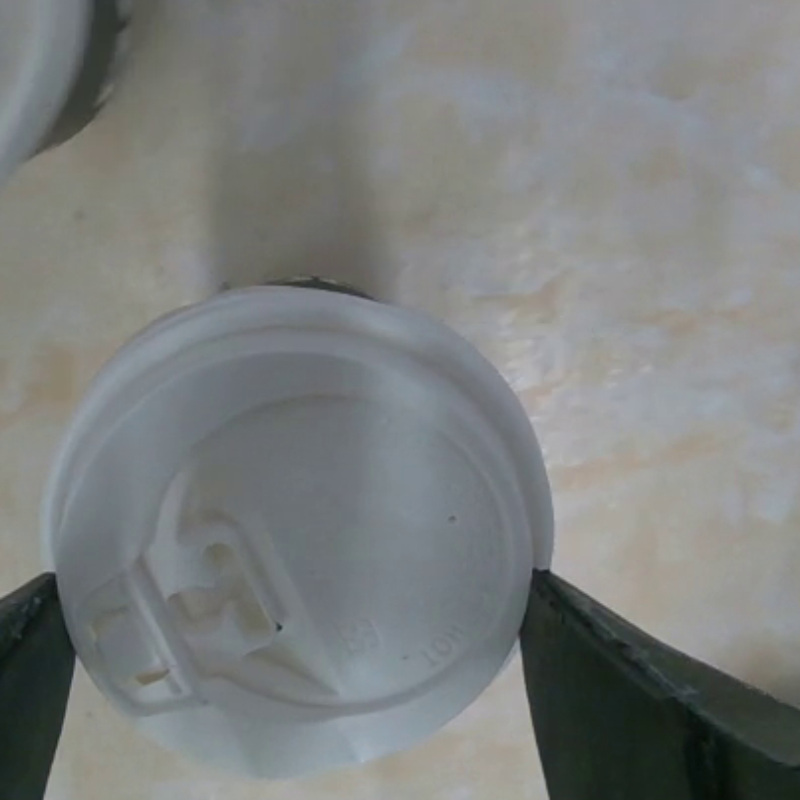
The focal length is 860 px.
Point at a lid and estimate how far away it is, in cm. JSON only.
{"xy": [300, 523], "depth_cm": 13.8}
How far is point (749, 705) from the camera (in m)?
0.09
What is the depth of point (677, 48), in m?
0.22
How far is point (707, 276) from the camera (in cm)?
24.1
